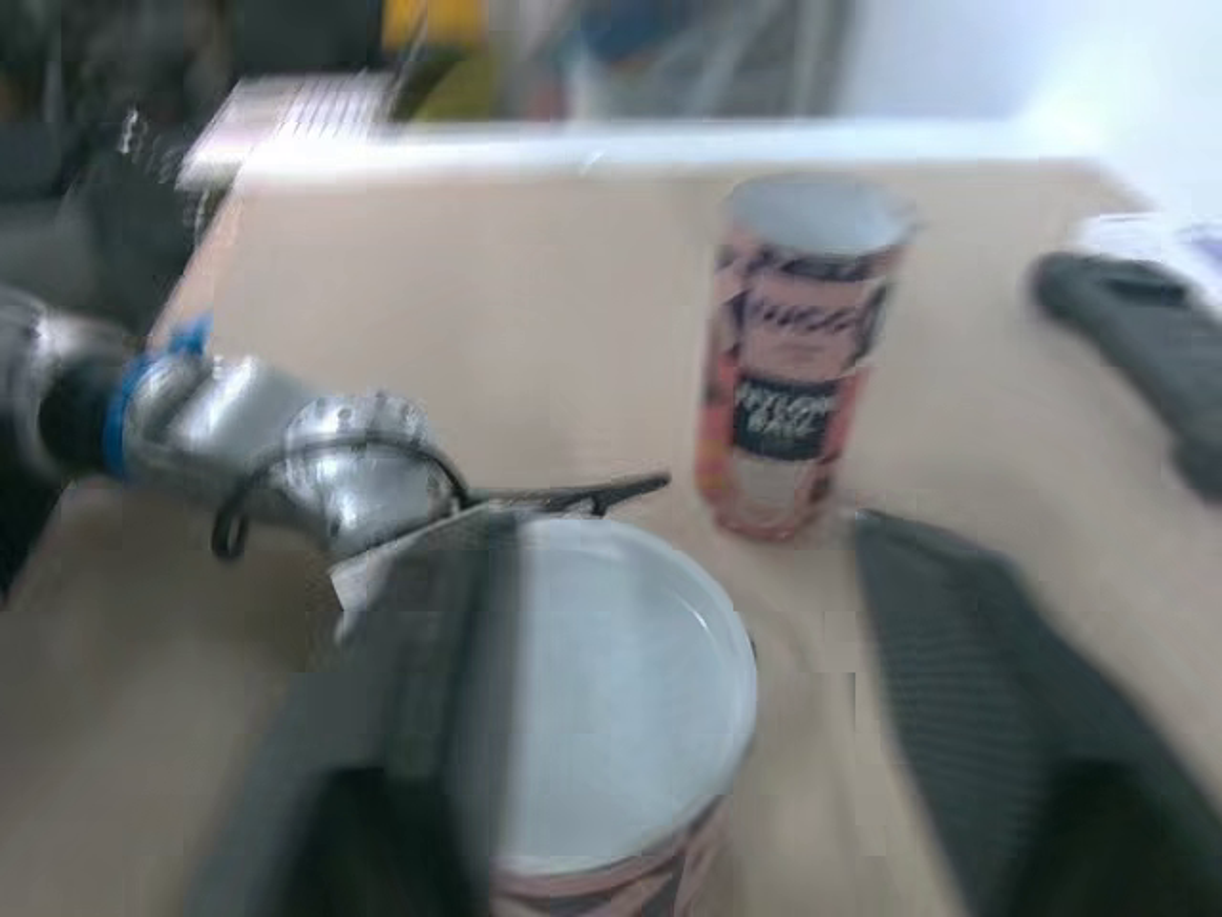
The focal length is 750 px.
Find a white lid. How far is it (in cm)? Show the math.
Position in the image: (634, 702)
Edge pixels: (622, 859), (644, 533)
Apparent size = √((644 - 622)² + (859 - 533)²) = 327 px
Real size ≈ 6.7 cm
Distance = focal length × real size / apparent size = 750 × 6.7 / 327 = 15.4 cm
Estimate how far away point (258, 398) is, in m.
0.32
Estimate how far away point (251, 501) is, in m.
0.31
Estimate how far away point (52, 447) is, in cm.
32.5
